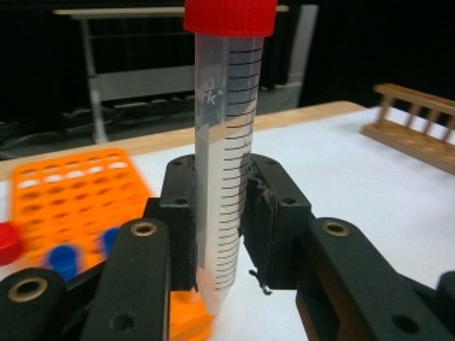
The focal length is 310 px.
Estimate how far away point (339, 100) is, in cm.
142.4
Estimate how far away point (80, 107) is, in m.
2.059
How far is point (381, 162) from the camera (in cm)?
45.9
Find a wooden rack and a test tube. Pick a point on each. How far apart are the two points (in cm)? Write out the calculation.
Wooden rack: pixel (452, 158), depth ≈ 44.4 cm
Test tube: pixel (231, 24), depth ≈ 6.3 cm
Offset across the image ≈ 37.0 cm
Depth offset = 44.4 - 6.3 = 38.1 cm
Total distance = √(offset across the image² + depth offset²) = √(37.0² + 38.1²) = 53.1 cm
